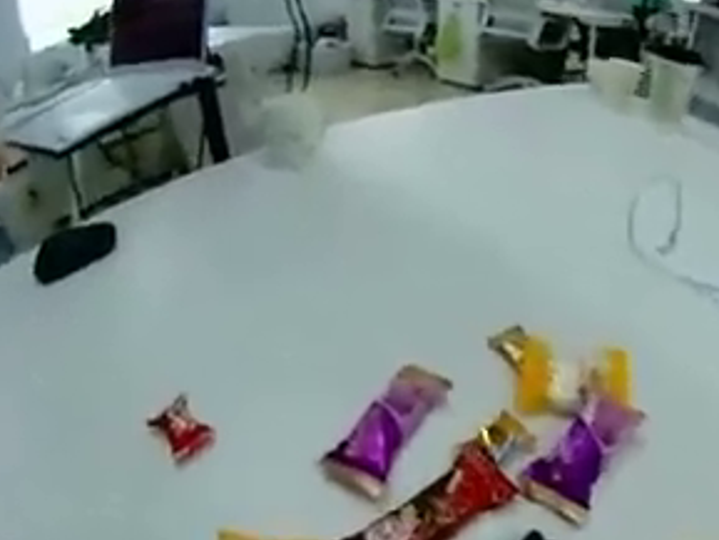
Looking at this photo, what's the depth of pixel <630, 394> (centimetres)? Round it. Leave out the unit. 29
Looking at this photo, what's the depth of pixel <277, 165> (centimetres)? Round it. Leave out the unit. 65
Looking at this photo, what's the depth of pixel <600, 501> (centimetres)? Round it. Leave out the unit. 24
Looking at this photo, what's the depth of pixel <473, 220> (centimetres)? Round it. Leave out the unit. 49
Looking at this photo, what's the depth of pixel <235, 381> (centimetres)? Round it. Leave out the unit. 34
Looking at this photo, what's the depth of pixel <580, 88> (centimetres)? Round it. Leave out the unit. 97
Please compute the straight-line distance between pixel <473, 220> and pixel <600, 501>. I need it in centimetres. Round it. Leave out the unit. 31
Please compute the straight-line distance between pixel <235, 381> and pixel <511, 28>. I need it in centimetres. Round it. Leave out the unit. 360
